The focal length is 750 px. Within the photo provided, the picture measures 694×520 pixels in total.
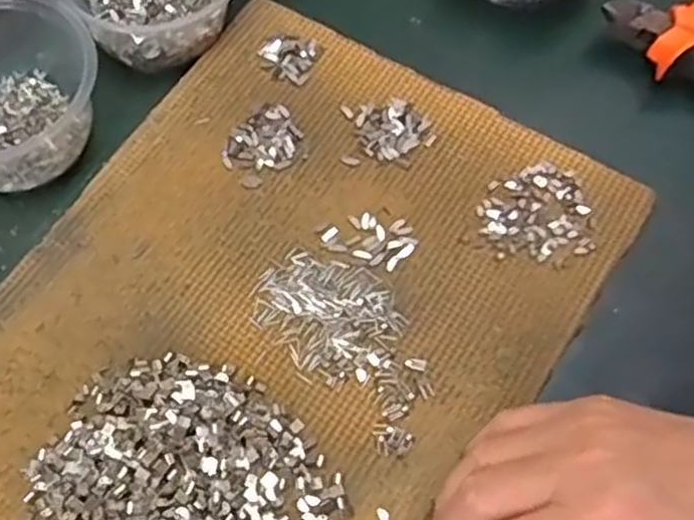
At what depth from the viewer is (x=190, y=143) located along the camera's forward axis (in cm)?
43.4

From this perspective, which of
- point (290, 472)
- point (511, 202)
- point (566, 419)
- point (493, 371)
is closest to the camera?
point (566, 419)

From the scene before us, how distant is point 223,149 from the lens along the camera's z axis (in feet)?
1.419

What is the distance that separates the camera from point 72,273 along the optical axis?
15.38 inches

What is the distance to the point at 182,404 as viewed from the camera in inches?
13.69

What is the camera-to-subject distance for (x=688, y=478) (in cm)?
27.6

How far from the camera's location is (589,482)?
0.276 metres

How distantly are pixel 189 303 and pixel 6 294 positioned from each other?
0.326ft

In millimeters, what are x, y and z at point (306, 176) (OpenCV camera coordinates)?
(-24, -46, 427)

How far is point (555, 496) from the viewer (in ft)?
0.918

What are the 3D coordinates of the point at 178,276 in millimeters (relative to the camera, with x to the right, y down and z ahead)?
(-91, 9, 393)

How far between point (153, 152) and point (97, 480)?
0.194 meters

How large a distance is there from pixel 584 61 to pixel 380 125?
156 millimetres

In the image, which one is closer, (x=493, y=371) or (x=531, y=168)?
(x=493, y=371)

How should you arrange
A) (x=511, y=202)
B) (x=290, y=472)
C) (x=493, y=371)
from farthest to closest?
(x=511, y=202), (x=493, y=371), (x=290, y=472)

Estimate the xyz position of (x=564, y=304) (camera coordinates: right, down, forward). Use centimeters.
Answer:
(11.0, 2.4, 39.7)

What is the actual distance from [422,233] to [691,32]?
0.200m

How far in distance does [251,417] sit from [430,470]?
0.088 m

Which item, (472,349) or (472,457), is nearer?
(472,457)

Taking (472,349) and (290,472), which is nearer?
(290,472)

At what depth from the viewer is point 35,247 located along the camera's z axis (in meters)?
0.396

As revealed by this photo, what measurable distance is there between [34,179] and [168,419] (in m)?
0.168

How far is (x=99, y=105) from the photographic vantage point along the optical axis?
0.450m
